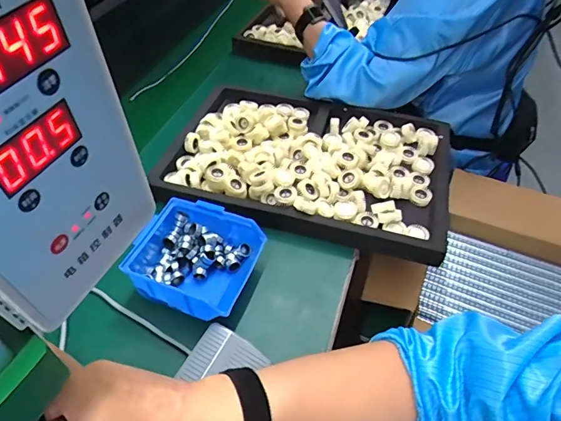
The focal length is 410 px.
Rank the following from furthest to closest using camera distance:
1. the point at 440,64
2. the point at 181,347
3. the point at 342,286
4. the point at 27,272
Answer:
the point at 440,64 → the point at 342,286 → the point at 181,347 → the point at 27,272

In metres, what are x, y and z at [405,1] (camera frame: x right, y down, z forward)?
(0.217, -0.363, 0.720)

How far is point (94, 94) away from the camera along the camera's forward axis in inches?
6.95

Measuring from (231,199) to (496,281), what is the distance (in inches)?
19.31

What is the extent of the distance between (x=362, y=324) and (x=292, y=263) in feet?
0.827

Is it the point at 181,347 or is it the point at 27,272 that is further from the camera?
the point at 181,347

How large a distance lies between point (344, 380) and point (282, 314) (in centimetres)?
18.4

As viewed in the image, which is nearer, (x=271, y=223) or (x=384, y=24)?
(x=271, y=223)

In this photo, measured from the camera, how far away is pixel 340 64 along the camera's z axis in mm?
721

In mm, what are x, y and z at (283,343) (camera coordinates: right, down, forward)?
(3, 150, 466)

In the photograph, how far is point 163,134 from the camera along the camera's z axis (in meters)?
0.803

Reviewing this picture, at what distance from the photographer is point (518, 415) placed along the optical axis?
29.6cm

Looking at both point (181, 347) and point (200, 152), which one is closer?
point (181, 347)

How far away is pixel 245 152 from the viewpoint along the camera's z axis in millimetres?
657

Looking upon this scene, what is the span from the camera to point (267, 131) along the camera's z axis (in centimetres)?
68.3

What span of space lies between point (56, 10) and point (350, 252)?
0.475 meters

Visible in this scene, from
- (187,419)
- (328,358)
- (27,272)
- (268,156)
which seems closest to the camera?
(27,272)

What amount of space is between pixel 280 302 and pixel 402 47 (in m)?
0.474

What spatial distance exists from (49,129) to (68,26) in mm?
40

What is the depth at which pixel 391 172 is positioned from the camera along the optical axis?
628mm

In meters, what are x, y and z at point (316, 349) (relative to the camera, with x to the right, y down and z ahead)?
(0.040, 0.156, 0.465)

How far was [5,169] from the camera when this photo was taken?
153 millimetres

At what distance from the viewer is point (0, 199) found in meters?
0.154
